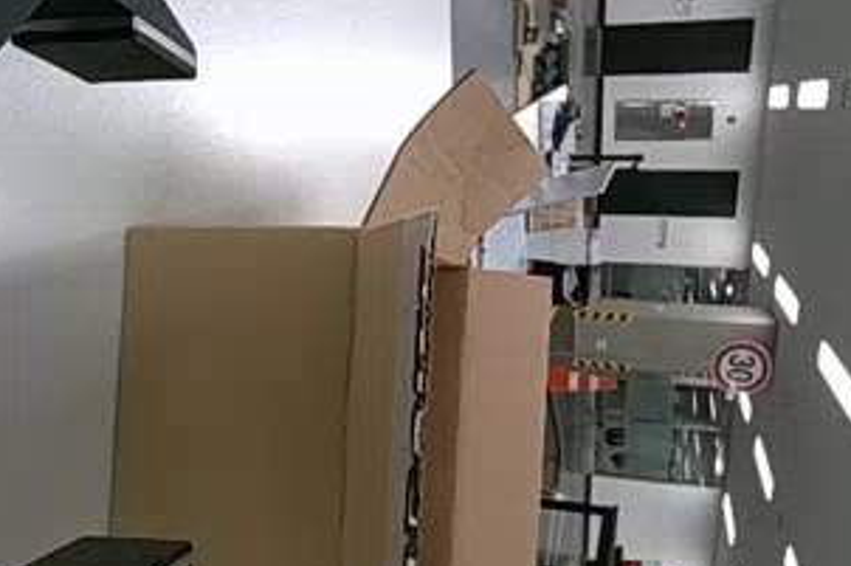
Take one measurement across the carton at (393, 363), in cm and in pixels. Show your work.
Real size ≈ 24.3 cm
Endpoints: (122, 363), (545, 363)
Apparent size = 545 - 122 = 423 px
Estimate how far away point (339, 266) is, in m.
0.278
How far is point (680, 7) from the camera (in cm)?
932.1
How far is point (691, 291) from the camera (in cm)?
1006.9
